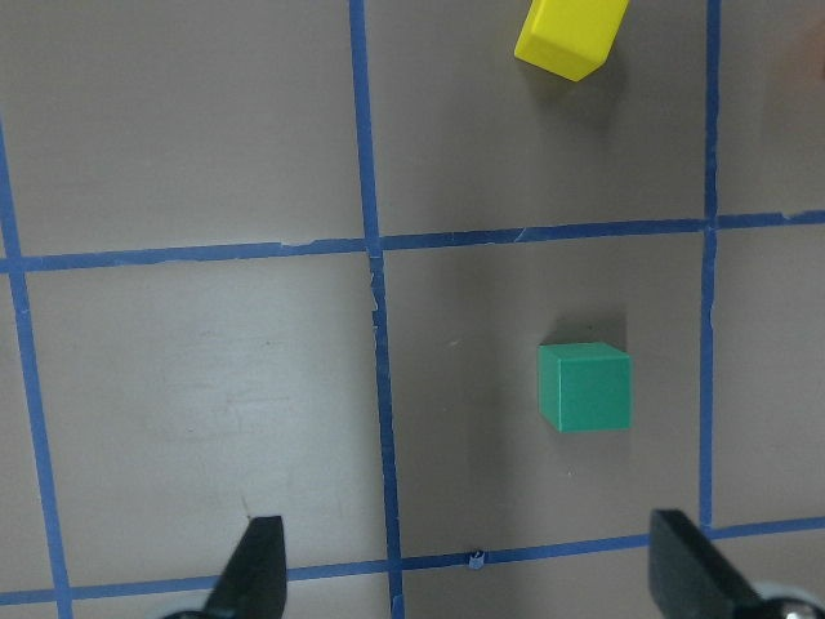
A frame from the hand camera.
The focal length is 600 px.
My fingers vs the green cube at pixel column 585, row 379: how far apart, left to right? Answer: 9.6 cm to the right
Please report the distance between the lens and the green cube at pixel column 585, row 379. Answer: Around 38.6 cm
